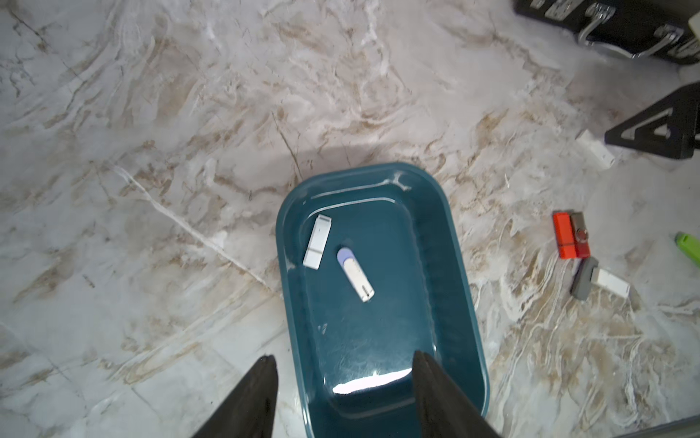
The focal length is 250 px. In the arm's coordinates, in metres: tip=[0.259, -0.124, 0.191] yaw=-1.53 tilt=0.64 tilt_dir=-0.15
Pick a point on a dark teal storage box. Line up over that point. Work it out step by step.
Dark teal storage box: pixel (378, 333)
Spot straight below the gripper: (325, 301)
Offset right in the image: about 0.060 m
Offset up in the image: about -0.033 m
Image right, in the arm's axes = (cos(yaw), sin(yaw)) = (cos(-1.53), sin(-1.53)) = (0.041, -0.999)
Image up, in the arm's axes = (-sin(yaw), cos(yaw)) = (0.999, 0.041)
Move = offset right * image right + offset up * image up = 0.060 * (0.041, -0.999) + (-0.033) * (0.999, 0.041) = (-0.031, -0.061) m
Target = tip + move = (0.259, -0.124) + (-0.031, -0.061) = (0.228, -0.185) m
Length of the move = sqrt((-0.031)^2 + (-0.061)^2) = 0.068 m
Lined up before moving (within 0.02 m)? 0.068 >= 0.02, so no
